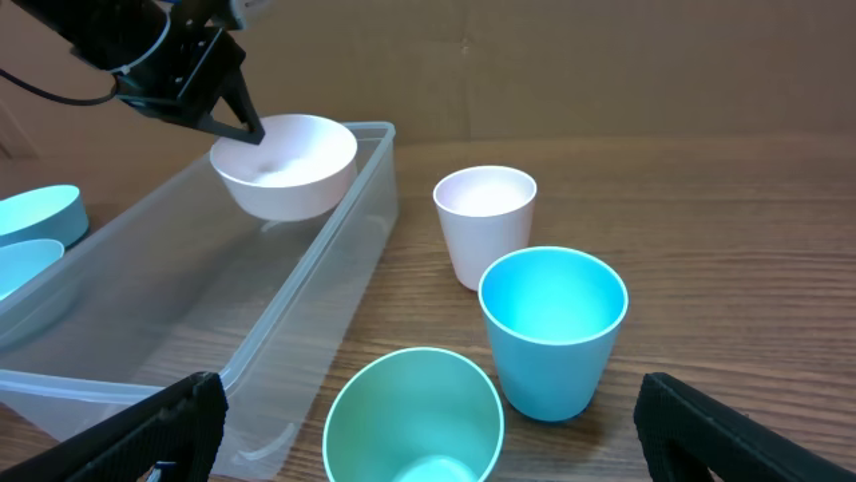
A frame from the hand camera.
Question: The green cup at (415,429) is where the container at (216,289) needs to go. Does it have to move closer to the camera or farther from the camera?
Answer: closer

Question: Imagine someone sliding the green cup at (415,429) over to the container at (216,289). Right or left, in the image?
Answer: left

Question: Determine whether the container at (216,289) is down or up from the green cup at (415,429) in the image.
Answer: up

